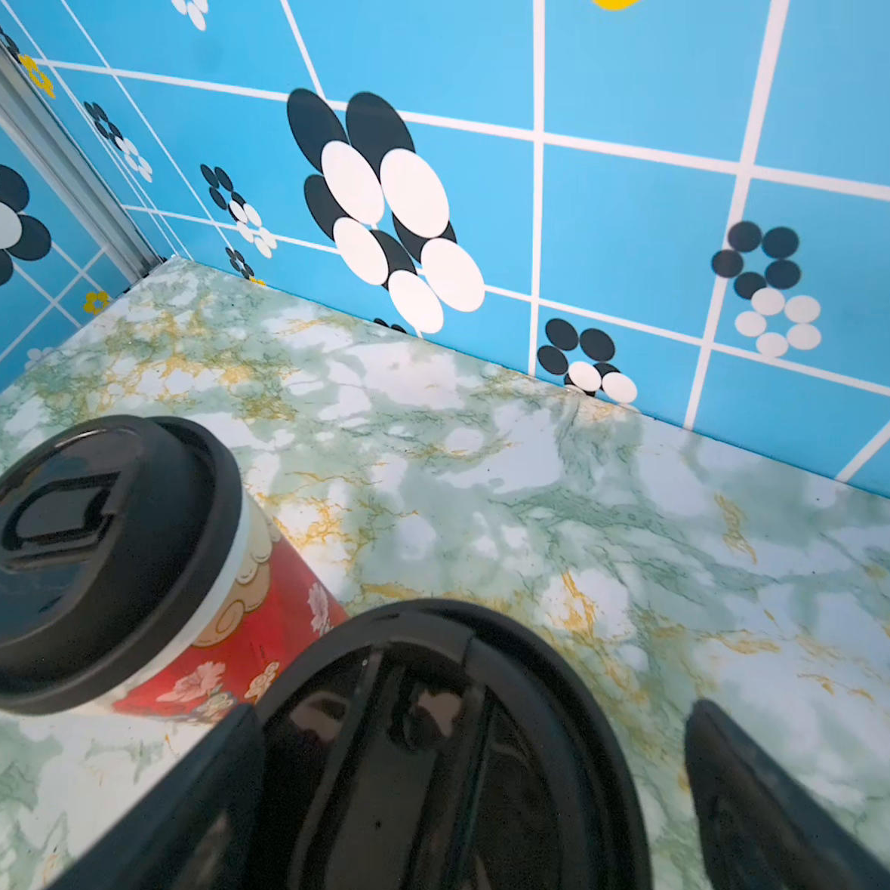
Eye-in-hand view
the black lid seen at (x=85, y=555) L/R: Left
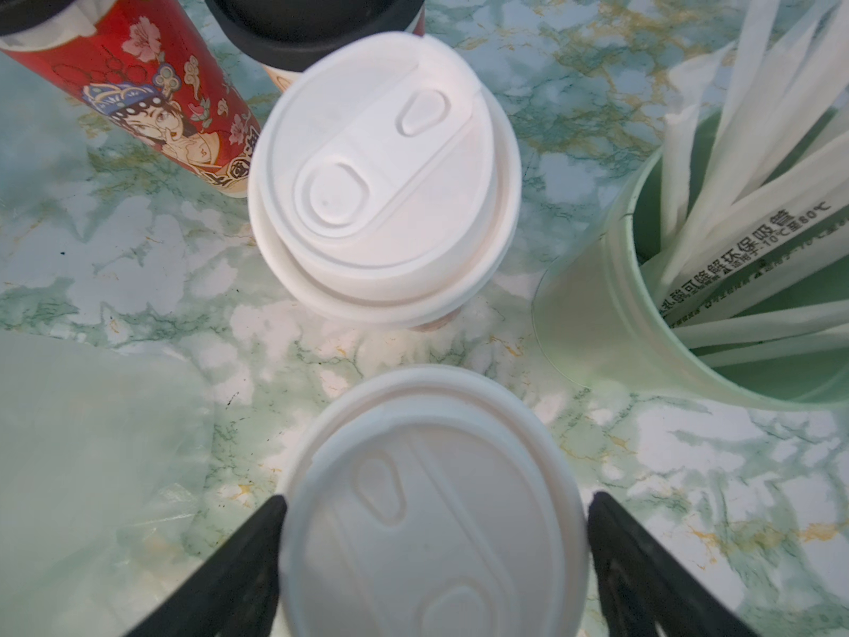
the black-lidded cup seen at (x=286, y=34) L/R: Left
